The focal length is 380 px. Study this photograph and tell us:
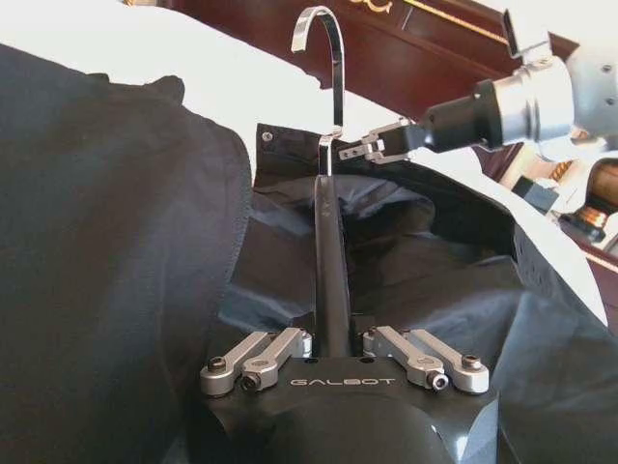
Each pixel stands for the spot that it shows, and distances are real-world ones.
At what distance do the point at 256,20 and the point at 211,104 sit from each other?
4.410 feet

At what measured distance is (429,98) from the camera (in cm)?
173.9

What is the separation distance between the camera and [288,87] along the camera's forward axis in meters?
1.00

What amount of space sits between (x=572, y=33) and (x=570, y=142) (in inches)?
62.92

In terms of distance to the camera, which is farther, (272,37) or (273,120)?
(272,37)

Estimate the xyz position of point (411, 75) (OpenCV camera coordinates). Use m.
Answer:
(0.461, -0.735, 1.733)

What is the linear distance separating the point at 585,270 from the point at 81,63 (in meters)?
1.06

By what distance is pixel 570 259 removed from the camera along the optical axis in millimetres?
785

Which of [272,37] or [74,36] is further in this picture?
[272,37]

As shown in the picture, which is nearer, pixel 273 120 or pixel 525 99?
pixel 525 99

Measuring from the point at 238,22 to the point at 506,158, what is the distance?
1441 mm

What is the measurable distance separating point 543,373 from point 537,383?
0.01 m

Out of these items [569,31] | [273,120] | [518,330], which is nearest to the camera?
[518,330]

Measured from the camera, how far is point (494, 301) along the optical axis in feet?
0.99

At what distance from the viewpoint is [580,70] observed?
32.8 cm

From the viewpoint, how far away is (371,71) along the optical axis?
178.0 centimetres

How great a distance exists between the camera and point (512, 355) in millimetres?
296

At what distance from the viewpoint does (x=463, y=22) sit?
1.61m

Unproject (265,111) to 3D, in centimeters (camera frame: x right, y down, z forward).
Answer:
(-10.5, -28.7, 87.4)

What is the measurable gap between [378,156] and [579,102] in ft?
0.59

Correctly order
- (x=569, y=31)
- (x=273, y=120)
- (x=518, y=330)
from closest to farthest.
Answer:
(x=518, y=330)
(x=273, y=120)
(x=569, y=31)

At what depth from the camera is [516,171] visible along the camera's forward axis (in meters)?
1.72

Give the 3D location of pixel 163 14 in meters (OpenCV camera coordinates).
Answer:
(-0.622, -0.936, 1.594)
